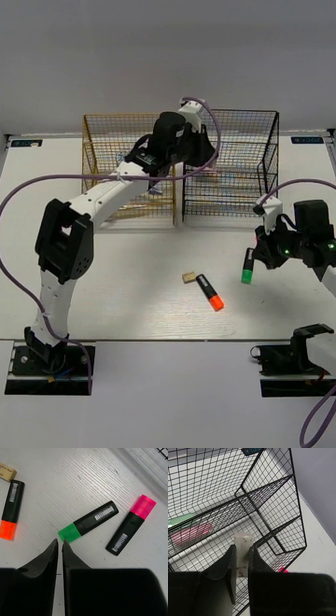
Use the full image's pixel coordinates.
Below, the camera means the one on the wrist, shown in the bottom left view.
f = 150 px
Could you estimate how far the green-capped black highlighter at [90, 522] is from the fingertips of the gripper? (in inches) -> 4.4 inches
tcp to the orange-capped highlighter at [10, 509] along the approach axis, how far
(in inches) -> 4.1 inches
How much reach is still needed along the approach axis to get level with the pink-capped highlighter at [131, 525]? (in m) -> 0.071 meters
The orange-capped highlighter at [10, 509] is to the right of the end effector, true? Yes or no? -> no
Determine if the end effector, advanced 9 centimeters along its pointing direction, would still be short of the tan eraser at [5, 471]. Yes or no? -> yes
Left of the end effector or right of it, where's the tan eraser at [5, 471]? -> left
